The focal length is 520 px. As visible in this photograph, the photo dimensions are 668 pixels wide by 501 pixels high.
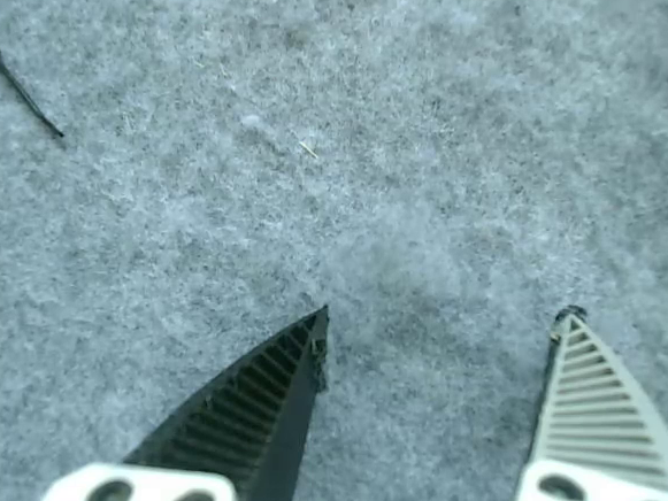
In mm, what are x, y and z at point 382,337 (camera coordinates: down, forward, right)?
(22, 131, 12)

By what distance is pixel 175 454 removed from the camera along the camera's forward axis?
0.085 metres

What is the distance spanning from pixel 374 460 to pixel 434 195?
68 mm

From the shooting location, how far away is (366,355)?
0.131m

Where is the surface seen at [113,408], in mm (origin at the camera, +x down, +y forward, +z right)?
(42, 139, -58)

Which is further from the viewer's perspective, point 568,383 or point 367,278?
point 367,278

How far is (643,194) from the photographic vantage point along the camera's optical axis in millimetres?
124

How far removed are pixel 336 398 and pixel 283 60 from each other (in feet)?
0.291

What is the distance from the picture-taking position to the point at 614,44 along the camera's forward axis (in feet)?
0.413

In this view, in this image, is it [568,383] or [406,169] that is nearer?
[568,383]

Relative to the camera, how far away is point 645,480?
74 millimetres

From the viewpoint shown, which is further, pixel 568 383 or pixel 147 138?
pixel 147 138

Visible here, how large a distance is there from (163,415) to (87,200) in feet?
0.200

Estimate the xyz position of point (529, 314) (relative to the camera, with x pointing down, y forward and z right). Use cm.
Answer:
(1.6, 12.7, 4.8)

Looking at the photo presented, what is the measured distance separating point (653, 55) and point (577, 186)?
0.120 feet

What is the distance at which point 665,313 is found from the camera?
12.3 centimetres

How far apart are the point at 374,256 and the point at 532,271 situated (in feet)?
0.128

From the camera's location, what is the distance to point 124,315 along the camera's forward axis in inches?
5.49

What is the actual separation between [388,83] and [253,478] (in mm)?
97

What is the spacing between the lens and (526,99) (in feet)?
0.421

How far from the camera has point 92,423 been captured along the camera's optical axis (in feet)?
0.458
